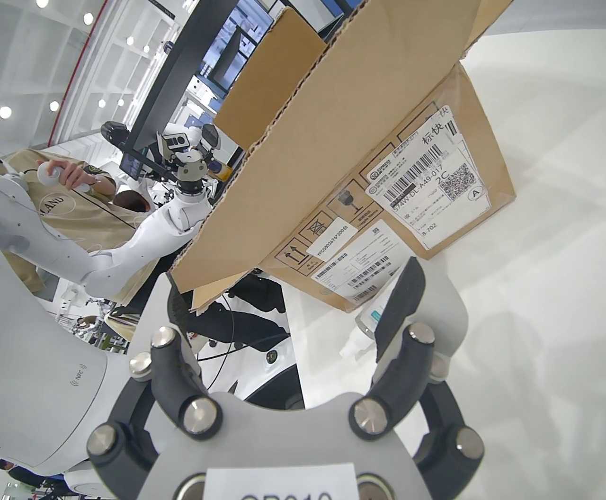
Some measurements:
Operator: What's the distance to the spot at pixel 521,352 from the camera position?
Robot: 16.8 cm.
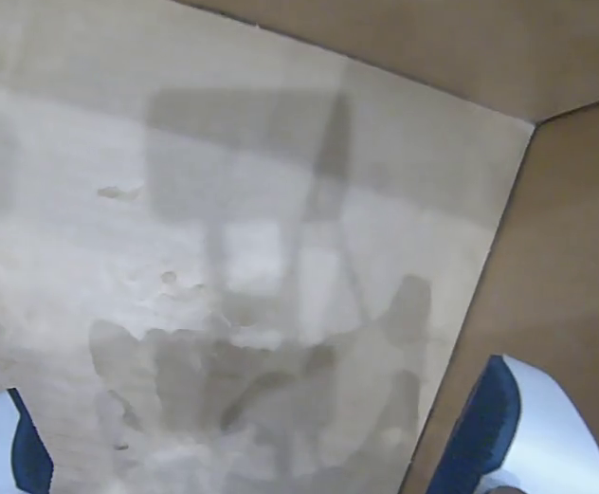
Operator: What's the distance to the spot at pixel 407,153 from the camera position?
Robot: 17.7 cm.
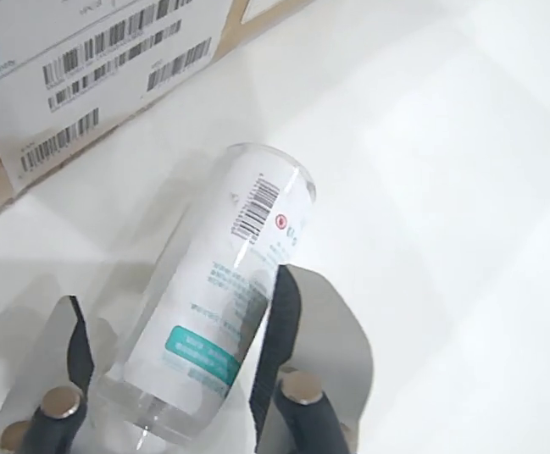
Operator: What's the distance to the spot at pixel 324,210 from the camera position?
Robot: 18.2 cm.
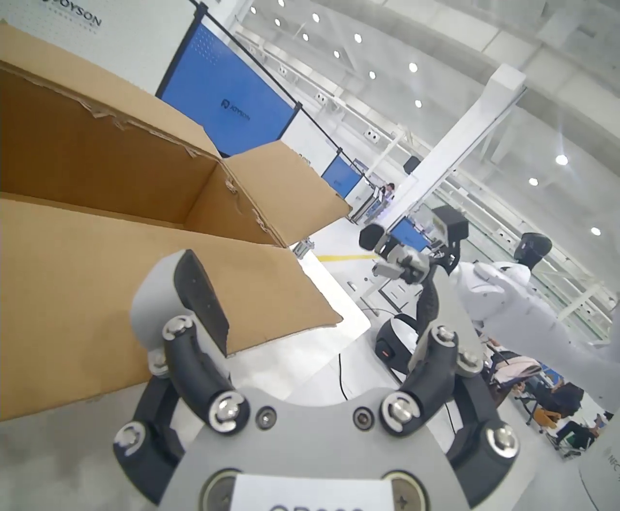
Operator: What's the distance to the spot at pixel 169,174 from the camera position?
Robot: 36.8 cm.
